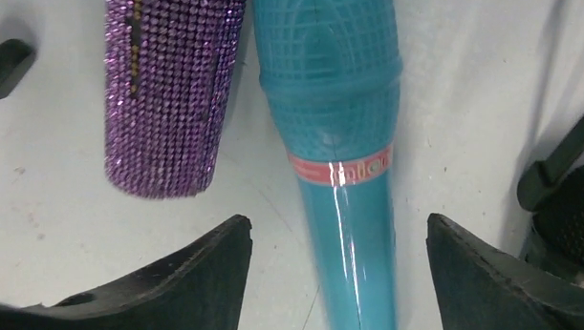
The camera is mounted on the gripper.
Where along the depth axis is the light blue microphone at pixel (347, 136), counting from the camera? Report lengths in millimeters. 125 mm.
How big is the depth gap between the spot at pixel (494, 47) and the purple glitter microphone at pixel (170, 60)? Report lengths in millimeters. 31 mm.
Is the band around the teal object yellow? No, the band is pink.
Report the depth value at the spot at pixel (382, 303). Report lengths in millimeters. 167 mm.
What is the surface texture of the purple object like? It is covered in rows of small, shiny, glittery bumps.
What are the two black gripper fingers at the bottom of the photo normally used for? They are used for grasping and holding objects.
